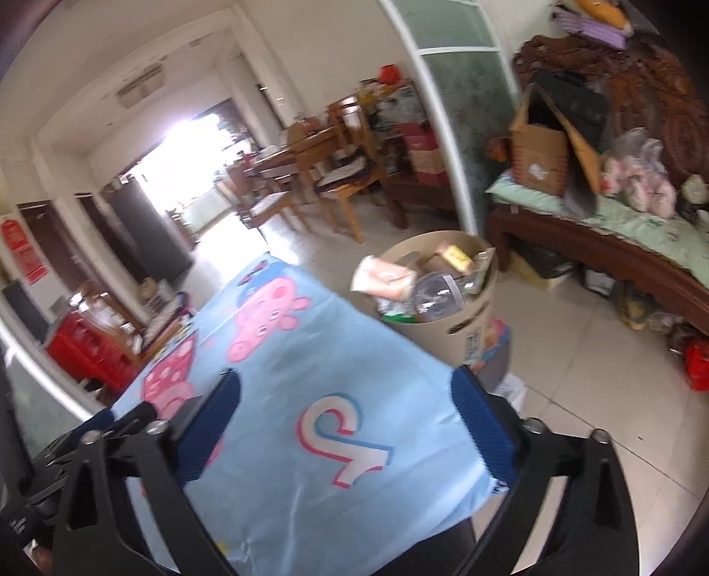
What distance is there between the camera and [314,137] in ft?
6.188

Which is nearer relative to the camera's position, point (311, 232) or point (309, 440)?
point (309, 440)

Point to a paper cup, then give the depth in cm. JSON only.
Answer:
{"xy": [380, 279], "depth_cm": 39.9}

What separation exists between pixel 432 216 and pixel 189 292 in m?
2.869

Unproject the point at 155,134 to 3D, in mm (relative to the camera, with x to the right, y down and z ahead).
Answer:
(-3356, -2869, 3248)

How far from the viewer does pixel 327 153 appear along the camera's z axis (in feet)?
6.592

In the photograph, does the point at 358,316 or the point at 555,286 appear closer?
the point at 358,316

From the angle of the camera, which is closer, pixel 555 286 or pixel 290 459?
pixel 290 459

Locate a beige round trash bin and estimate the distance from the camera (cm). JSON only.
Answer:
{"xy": [448, 330], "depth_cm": 34.7}

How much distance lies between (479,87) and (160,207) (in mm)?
4680

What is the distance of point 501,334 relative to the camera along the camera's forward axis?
48.9 cm

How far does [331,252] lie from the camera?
2.017m

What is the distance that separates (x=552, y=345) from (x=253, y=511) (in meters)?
1.025

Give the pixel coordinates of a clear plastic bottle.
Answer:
[437,295]

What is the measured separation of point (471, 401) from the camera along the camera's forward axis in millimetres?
91

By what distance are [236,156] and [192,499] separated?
569.6 cm

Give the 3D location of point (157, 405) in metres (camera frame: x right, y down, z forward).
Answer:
(-0.362, 0.204, 0.397)

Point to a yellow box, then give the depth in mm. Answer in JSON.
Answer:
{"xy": [457, 254], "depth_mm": 376}

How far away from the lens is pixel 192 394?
1.239ft

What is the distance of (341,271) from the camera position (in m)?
1.786

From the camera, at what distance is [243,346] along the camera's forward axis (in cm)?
40.9
